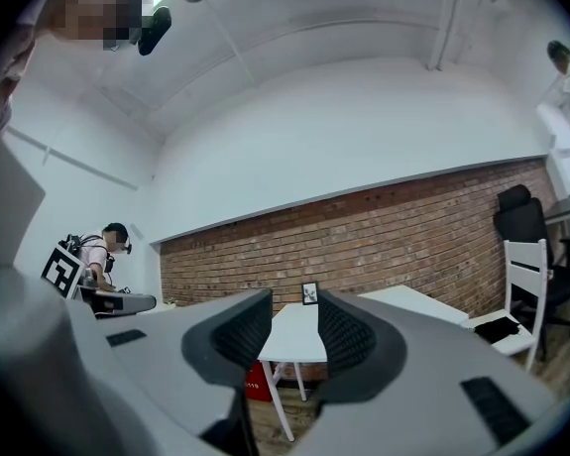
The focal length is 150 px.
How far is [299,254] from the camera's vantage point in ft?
3.42

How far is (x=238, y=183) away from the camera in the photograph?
3.778 feet

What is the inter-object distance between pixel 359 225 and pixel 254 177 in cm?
84.8

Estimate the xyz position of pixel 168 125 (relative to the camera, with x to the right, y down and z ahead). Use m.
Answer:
(-1.811, -1.521, 1.673)

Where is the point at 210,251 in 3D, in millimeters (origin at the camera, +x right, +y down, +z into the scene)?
(-685, 218, 1310)

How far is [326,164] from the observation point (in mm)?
941

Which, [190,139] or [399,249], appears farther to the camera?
[190,139]

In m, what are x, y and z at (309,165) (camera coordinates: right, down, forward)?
(0.170, -0.439, 0.979)

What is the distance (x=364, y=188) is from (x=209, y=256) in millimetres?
1385

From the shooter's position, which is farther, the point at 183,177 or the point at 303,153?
the point at 183,177

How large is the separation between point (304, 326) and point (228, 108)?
2190 millimetres

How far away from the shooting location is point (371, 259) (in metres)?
0.88

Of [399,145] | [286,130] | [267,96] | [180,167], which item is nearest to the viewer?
[399,145]

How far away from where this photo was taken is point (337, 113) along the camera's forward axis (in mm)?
981

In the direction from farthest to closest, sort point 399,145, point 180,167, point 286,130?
point 180,167 → point 286,130 → point 399,145

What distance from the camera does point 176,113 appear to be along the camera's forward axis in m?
1.53

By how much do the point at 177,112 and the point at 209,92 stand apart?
0.58 m

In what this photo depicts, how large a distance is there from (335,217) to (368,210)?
235mm

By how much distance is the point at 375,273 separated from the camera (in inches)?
33.64

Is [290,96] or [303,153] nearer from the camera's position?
[303,153]

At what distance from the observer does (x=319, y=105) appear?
104.8 centimetres

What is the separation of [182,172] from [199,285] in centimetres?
122.4

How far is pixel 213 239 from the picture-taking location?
1323 millimetres
